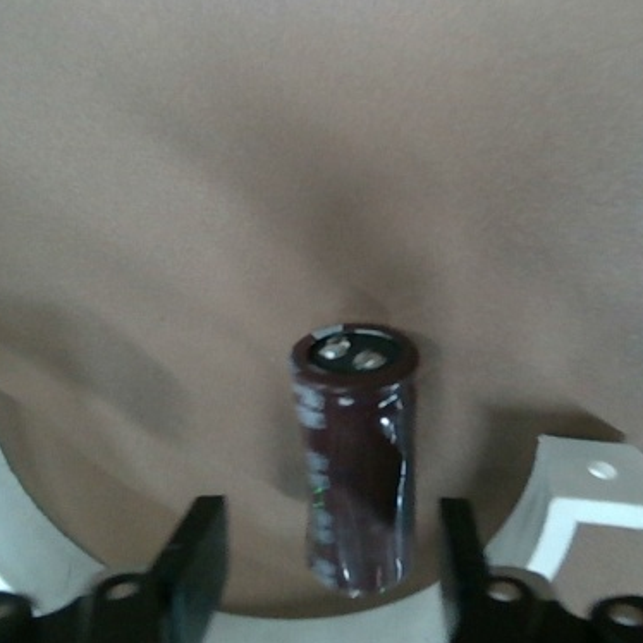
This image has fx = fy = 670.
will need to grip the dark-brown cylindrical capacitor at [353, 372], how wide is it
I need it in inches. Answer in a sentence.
The width of the dark-brown cylindrical capacitor at [353, 372] is 1.0 in.

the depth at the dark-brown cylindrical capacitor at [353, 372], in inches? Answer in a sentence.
The depth of the dark-brown cylindrical capacitor at [353, 372] is 5.8 in.

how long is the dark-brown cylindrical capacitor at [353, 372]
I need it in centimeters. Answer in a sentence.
Measured along its longest side, the dark-brown cylindrical capacitor at [353, 372] is about 6.7 cm.

